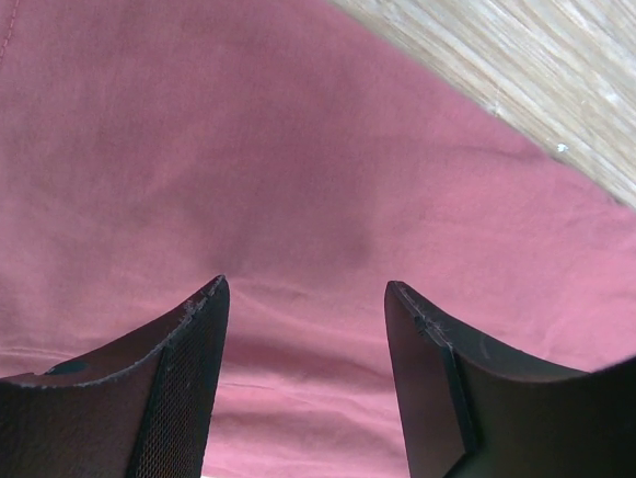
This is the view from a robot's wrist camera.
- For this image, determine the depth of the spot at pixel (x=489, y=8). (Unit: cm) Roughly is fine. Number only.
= 15
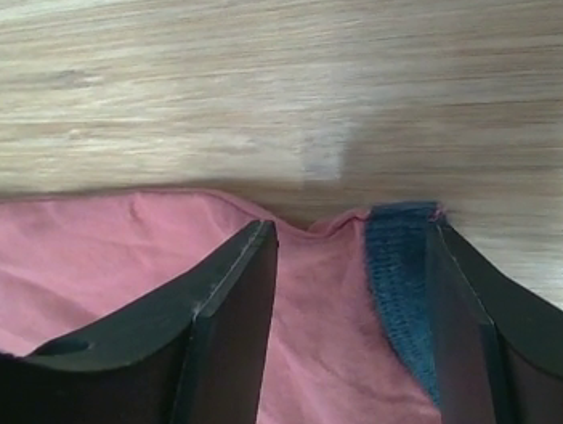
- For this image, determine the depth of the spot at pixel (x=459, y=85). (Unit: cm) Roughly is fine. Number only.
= 14
